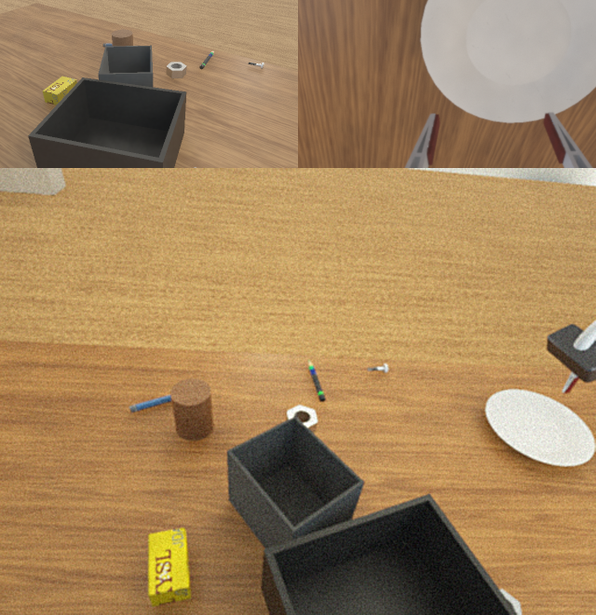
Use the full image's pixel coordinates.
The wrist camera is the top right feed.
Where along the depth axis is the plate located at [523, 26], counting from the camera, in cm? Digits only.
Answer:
16.1
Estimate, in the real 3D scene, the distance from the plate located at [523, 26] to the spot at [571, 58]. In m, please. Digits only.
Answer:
0.050
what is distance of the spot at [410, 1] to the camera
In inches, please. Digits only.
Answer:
6.5
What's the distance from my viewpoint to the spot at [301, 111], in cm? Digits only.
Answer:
23.9
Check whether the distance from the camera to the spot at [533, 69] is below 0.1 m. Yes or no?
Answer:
no
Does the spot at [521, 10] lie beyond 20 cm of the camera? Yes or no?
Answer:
no
